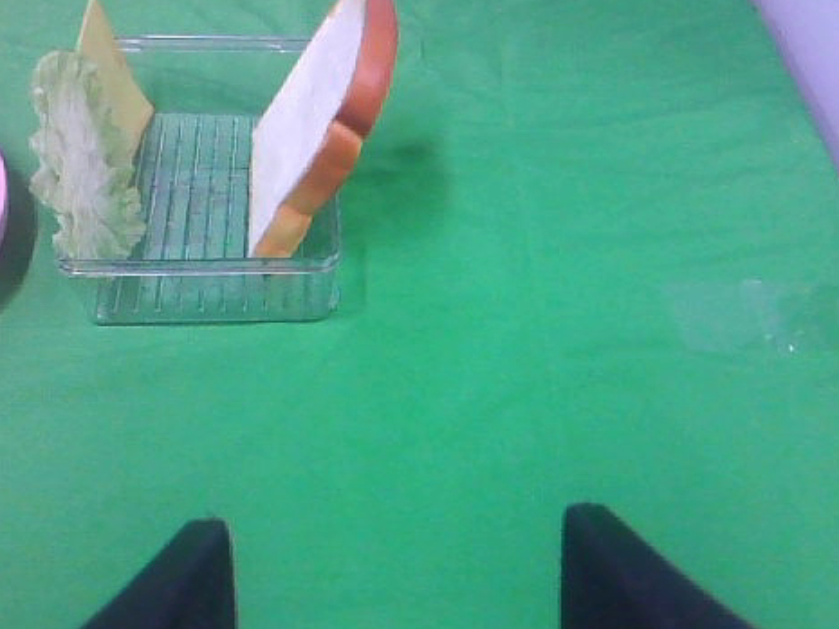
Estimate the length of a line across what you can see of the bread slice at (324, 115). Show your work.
True size: about 13.8 cm
Opposite edges: (249, 234), (394, 6)
Size in the image = sqrt((394 - 249)^2 + (234 - 6)^2) = 270 px
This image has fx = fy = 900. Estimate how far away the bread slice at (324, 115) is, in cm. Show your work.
Depth = focal length * true size / size in the image = 900 * 13.8 / 270 = 46.0 cm
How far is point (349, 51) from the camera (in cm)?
42.1
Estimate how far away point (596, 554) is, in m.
0.102
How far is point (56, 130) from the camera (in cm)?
42.5
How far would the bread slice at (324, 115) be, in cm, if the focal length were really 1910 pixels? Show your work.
Depth = focal length * true size / size in the image = 1910 * 13.8 / 270 = 97.6 cm
